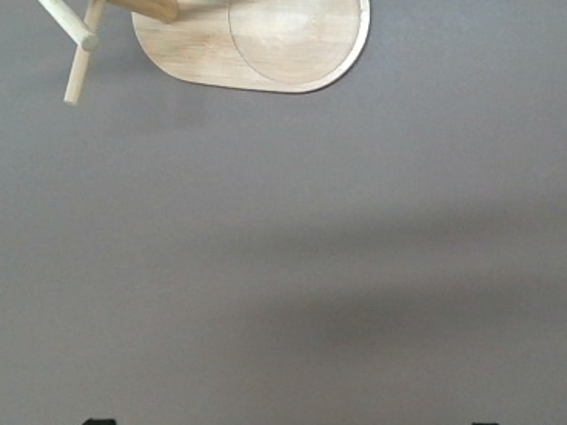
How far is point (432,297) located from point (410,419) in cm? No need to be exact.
13

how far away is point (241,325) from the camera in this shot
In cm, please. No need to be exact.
60

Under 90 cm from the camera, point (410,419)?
Yep.

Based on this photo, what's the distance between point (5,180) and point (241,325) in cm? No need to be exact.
28

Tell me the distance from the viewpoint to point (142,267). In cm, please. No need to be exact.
61

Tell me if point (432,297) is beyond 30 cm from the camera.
Yep.

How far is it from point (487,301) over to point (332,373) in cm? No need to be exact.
17

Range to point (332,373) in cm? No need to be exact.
60

